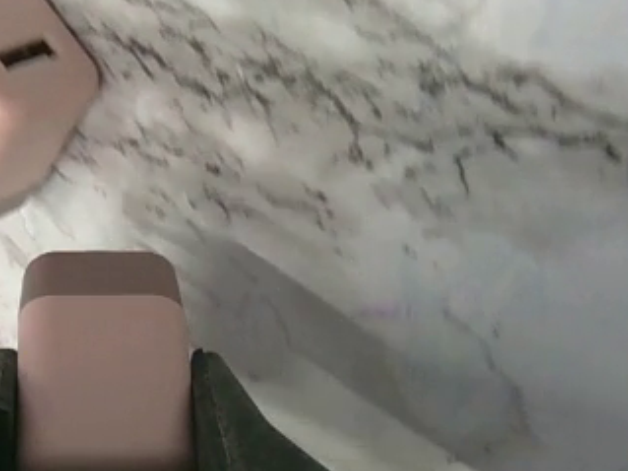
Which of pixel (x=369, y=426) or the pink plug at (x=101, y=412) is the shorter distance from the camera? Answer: the pink plug at (x=101, y=412)
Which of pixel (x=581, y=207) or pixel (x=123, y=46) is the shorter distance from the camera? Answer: pixel (x=581, y=207)
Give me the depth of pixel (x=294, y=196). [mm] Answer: 143 mm
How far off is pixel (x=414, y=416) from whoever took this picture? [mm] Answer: 148 mm
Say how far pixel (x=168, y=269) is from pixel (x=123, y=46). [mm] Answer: 43 mm
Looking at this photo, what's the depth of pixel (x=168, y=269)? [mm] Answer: 139 mm
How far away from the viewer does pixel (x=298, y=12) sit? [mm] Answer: 128 mm
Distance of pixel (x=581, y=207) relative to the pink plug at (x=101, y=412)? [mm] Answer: 69 mm
